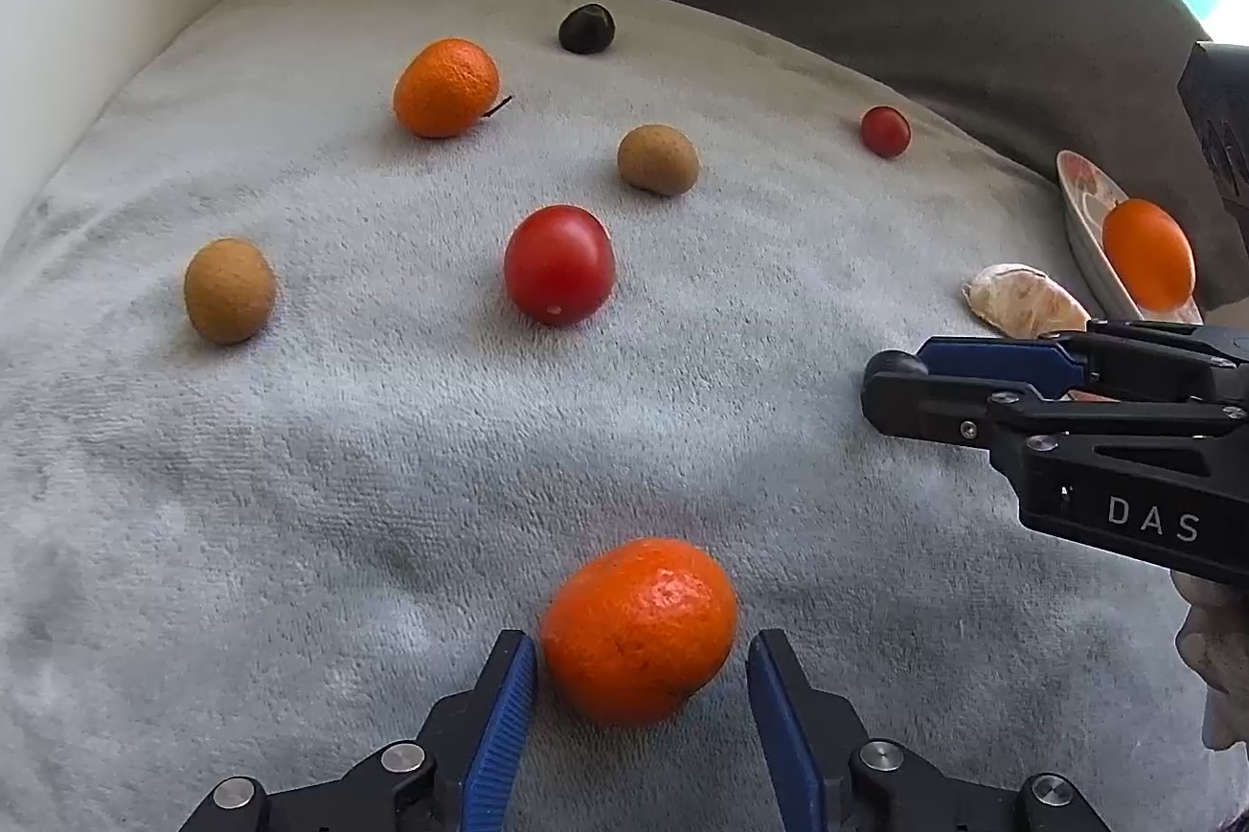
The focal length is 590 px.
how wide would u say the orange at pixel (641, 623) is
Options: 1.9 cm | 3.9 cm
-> 3.9 cm
